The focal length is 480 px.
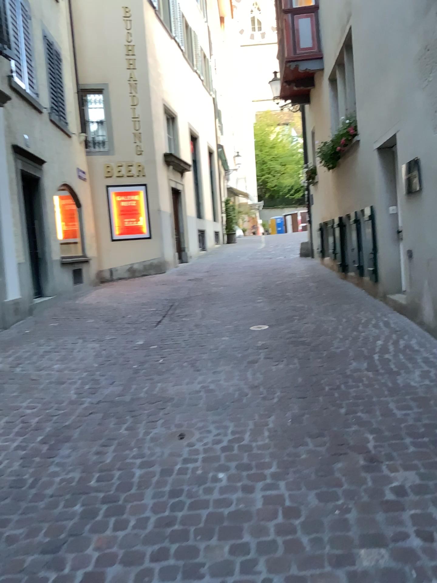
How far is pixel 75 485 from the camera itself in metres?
2.49

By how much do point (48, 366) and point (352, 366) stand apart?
8.96 ft

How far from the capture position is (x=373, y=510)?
6.68ft

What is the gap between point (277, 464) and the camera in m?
2.48

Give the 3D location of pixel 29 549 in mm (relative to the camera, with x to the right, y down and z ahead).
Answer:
(-793, 1113, 2039)

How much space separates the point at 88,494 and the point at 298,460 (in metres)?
1.07

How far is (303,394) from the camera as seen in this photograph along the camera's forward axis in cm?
342

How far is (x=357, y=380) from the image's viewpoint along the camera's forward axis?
3559 millimetres

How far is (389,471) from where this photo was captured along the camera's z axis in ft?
7.62

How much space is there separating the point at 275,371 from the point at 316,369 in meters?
0.33

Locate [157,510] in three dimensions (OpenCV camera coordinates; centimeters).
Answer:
(-27, 102, 219)

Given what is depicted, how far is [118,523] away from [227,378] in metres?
1.90

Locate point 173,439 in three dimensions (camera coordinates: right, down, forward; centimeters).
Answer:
(-27, 93, 290)

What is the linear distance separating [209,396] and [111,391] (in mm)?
817

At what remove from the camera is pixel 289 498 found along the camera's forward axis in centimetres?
217

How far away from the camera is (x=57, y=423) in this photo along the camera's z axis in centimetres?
328

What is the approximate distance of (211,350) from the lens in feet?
15.6
